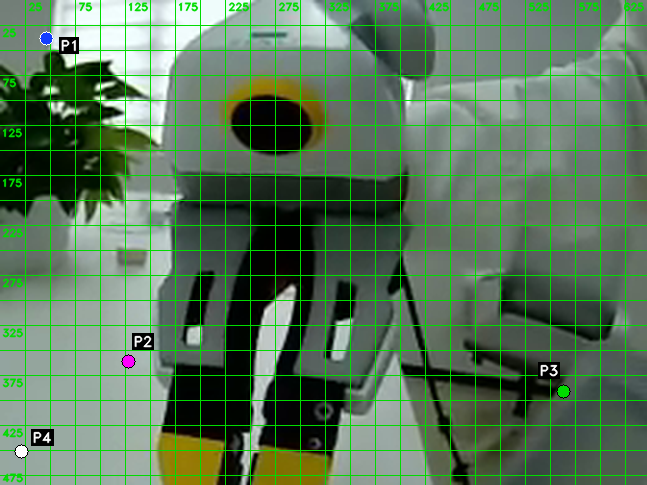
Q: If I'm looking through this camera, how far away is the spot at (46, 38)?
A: 2293 mm
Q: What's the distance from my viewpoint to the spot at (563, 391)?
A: 293 mm
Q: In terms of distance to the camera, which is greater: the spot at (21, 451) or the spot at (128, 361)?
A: The spot at (128, 361)
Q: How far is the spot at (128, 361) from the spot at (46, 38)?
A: 2462 mm
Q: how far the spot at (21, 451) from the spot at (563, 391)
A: 370 mm
